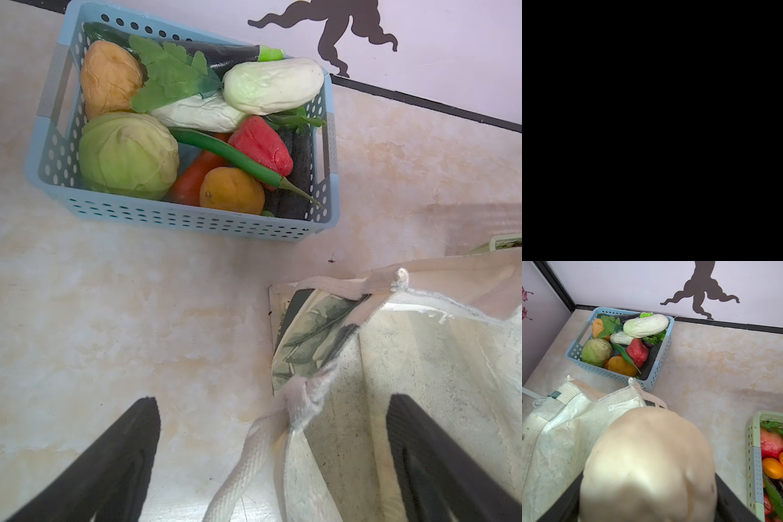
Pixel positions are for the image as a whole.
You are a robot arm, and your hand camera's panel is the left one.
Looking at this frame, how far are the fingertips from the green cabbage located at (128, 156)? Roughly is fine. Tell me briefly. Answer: 25 cm, roughly.
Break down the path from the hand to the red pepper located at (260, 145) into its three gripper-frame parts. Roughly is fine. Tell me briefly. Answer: It needs 1 cm left, 4 cm up and 28 cm forward.
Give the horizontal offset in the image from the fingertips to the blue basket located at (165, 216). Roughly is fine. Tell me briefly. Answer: 11 cm left, approximately.
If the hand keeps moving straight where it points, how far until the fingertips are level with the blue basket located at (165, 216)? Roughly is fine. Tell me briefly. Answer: The blue basket located at (165, 216) is 23 cm ahead.
